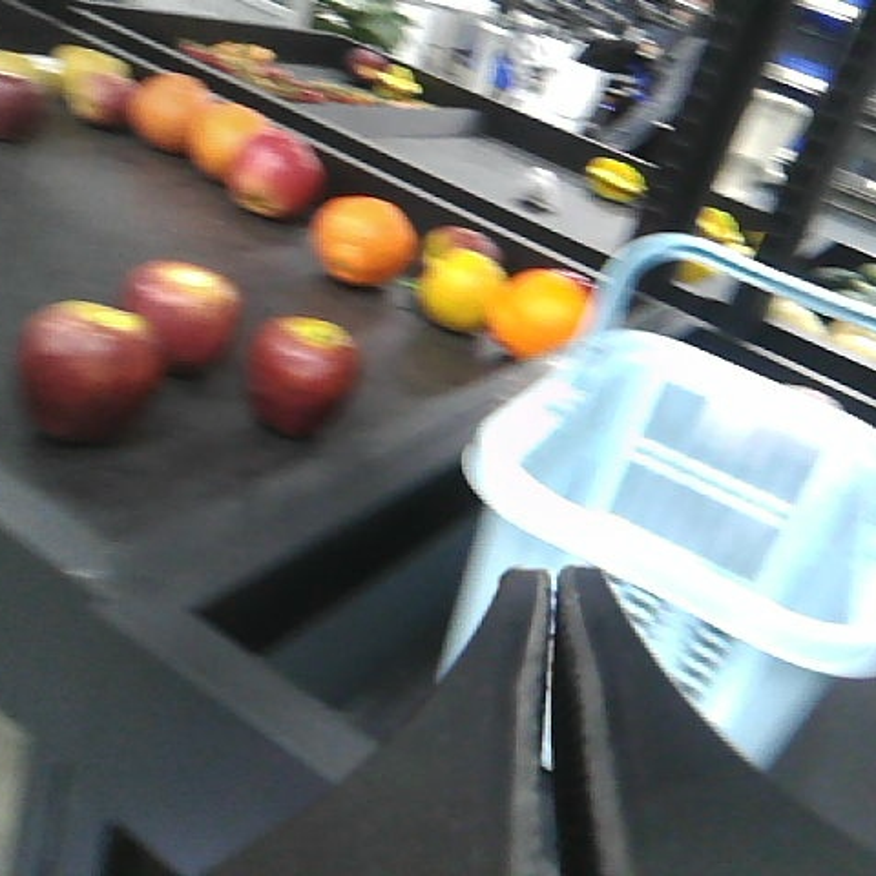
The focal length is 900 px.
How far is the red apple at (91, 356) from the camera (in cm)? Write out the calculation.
True span ≈ 8.4 cm
Edges: (91, 303), (91, 442)
Span in pixels = 442 - 303 = 139 px
Depth = focal length × true span / span in pixels = 900 × 8.4 / 139 = 54.4 cm
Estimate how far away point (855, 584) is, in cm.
43.3
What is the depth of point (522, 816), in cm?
6.5
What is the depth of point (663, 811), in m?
0.066
